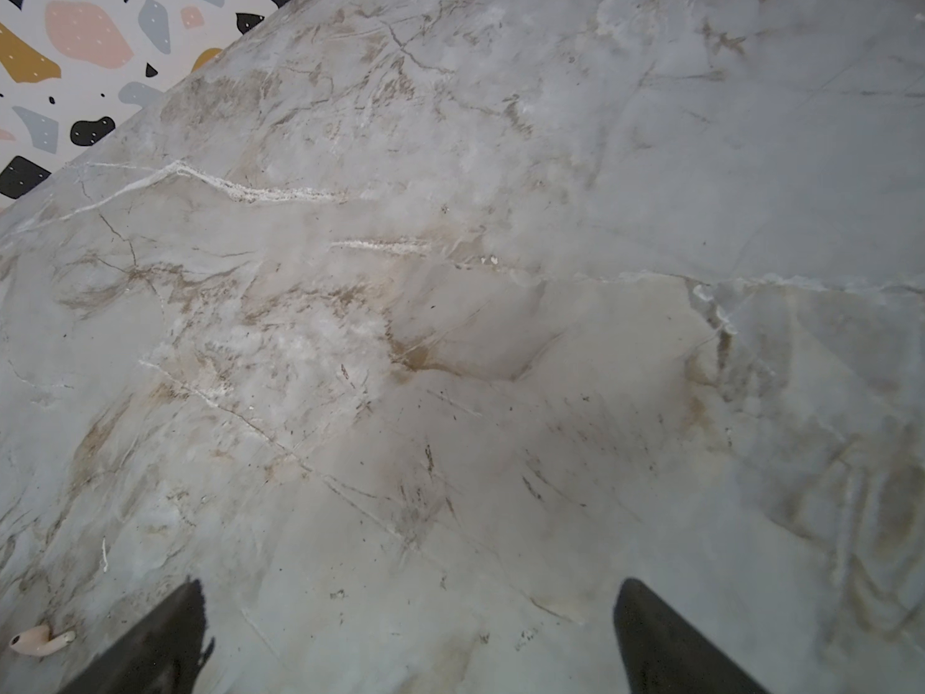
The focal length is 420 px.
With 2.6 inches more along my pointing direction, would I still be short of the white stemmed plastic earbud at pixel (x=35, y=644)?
Yes.
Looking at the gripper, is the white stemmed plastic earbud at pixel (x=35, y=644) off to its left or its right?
Left.
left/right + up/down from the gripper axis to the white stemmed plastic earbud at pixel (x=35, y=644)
8.3 inches to the left / 6.0 inches down.
